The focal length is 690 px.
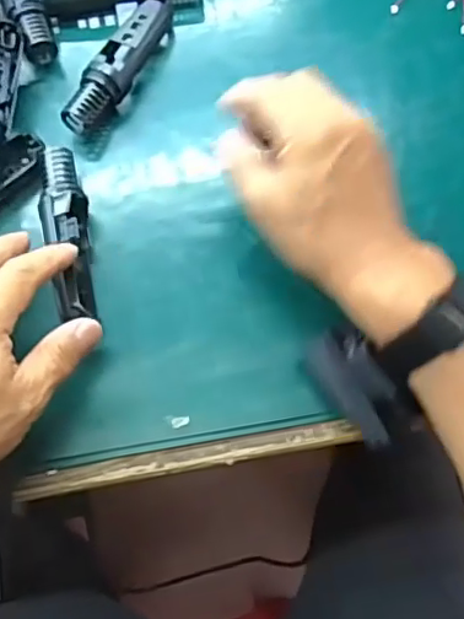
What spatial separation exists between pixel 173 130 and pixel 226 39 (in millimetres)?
87

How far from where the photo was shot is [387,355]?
0.366m

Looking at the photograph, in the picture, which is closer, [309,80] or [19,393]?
[19,393]

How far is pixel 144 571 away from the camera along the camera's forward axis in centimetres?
113.3

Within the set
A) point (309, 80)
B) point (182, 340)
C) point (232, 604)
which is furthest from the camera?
point (232, 604)

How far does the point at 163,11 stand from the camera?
49.3 centimetres

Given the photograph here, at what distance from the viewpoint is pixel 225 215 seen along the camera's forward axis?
0.454 meters

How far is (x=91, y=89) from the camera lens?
461 millimetres

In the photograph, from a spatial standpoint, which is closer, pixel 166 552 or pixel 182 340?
pixel 182 340

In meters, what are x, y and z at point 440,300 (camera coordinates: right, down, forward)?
(0.103, -0.005, 0.348)

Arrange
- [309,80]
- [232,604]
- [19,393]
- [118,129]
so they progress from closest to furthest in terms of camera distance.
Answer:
[19,393]
[309,80]
[118,129]
[232,604]

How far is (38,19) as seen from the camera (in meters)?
0.483

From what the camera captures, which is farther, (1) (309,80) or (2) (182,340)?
(2) (182,340)

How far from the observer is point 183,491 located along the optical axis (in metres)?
1.158

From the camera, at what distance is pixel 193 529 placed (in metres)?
1.152

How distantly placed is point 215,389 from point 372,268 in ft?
0.406

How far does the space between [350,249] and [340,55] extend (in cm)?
21.6

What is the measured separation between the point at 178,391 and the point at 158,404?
1.4 cm

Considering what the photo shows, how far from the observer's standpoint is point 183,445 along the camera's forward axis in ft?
1.340

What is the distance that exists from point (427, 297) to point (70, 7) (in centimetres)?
33.6

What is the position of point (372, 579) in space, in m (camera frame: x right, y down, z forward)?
(0.110, 0.211, 0.550)

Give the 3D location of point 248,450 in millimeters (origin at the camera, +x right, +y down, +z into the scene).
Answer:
(10, 83, 408)

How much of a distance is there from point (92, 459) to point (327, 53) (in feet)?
1.086
